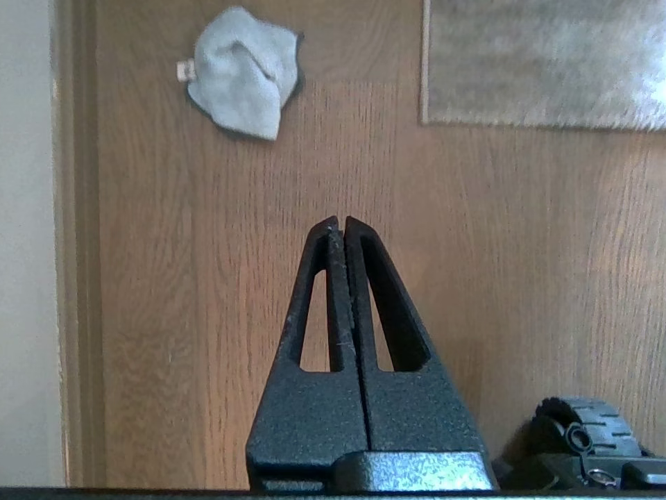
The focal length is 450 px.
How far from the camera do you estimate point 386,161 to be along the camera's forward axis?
1.887 ft

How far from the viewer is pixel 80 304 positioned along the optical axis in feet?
1.671

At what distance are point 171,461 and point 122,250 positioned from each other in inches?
11.41

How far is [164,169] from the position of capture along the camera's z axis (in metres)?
0.553

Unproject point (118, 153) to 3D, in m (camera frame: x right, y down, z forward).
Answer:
(-0.268, -0.119, 0.546)

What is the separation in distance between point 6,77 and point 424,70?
1.466 ft

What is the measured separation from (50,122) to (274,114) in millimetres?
241

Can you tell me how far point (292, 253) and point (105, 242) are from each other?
23.8 centimetres

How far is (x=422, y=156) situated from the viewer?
0.578 metres

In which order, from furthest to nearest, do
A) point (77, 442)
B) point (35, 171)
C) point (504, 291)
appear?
point (504, 291), point (77, 442), point (35, 171)

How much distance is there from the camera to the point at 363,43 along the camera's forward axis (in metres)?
0.559

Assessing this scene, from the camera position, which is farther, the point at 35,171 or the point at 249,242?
the point at 249,242

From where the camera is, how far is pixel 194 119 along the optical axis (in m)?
0.551

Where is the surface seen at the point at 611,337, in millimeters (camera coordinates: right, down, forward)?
(367, 116, 617)

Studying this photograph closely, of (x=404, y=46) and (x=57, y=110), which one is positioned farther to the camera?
(x=404, y=46)

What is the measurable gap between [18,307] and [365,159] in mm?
417

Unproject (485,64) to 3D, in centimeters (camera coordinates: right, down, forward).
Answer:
(18.4, -22.5, 56.3)

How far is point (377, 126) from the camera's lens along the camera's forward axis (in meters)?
0.570

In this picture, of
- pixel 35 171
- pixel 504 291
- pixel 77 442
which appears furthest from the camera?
pixel 504 291

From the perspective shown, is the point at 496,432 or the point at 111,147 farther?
the point at 496,432

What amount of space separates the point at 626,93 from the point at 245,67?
463 millimetres

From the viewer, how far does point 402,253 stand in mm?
587

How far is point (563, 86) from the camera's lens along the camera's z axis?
571 millimetres
